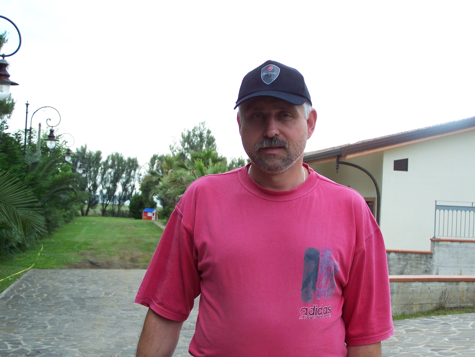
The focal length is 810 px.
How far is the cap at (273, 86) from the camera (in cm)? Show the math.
Edges: (235, 102), (310, 98)
Physical size ≈ 17.2 cm
Size in pixels = √((310 - 235)² + (102 - 98)²) = 75 px
Depth = focal length × physical size / size in pixels = 810 × 17.2 / 75 = 185.8 cm
